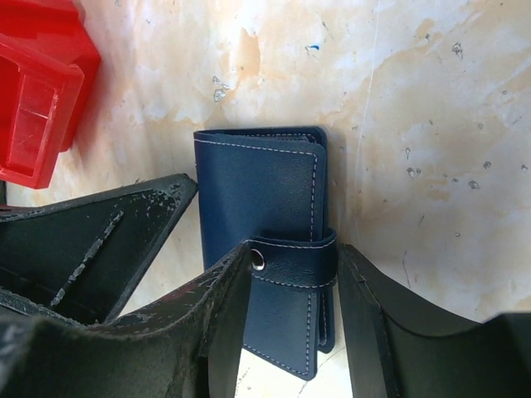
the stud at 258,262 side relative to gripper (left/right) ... left
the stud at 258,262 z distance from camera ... 6.0 in
